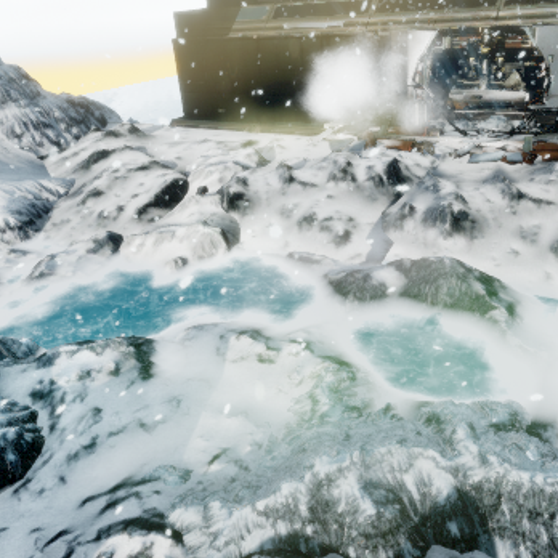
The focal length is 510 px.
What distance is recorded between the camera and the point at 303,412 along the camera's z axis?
658 centimetres

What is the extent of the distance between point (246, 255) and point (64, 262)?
3.62 metres

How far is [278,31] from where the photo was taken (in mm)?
14988

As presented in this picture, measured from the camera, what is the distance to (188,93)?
1770cm

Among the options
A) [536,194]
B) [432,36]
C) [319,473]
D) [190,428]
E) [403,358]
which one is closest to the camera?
[319,473]

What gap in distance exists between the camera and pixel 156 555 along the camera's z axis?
502 cm

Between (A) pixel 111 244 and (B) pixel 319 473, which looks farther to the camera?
(A) pixel 111 244

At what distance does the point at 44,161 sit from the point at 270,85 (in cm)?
722

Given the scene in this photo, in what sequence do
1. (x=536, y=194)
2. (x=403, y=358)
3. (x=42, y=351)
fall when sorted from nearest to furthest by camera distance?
(x=403, y=358) → (x=42, y=351) → (x=536, y=194)

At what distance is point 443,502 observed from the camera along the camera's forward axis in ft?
16.3

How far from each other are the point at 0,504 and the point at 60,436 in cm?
82

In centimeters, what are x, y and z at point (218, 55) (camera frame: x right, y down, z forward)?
(-199, -745, 1621)

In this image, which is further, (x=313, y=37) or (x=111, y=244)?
(x=313, y=37)

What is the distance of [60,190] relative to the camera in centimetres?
1389

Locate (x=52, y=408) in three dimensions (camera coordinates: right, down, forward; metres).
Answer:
(-2.76, 1.50, 7.06)

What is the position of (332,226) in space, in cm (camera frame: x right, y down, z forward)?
(110, -110, 1024)

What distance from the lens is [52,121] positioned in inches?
660

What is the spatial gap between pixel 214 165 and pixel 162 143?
4131 millimetres

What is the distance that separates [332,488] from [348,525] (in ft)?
1.08

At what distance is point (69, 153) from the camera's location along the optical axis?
1576 cm

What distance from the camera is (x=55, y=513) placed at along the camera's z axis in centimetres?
582

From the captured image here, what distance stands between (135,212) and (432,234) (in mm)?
6648

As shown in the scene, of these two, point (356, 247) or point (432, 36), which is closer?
point (356, 247)
